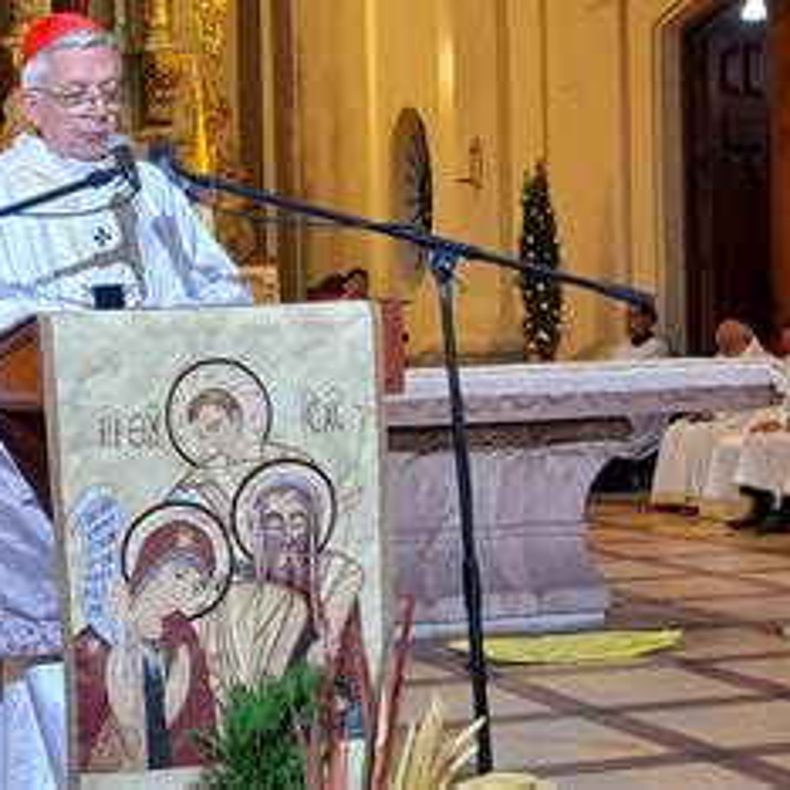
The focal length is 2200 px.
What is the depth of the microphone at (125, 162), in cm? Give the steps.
Edge pixels: (119, 132), (133, 192)
Physical size across the line of sight ≈ 10.5 cm
Size in pixels = √((133 − 119)² + (192 − 132)²) = 62 px
Distance from the camera = focal length × physical size ÷ size in pixels = 2200 × 10.5 ÷ 62 = 372.6 cm
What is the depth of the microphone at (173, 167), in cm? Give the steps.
Edge pixels: (147, 147), (200, 198)
Physical size across the line of sight ≈ 12.8 cm
Size in pixels = √((200 − 147)² + (198 − 147)²) = 74 px
Distance from the camera = focal length × physical size ÷ size in pixels = 2200 × 12.8 ÷ 74 = 380.5 cm
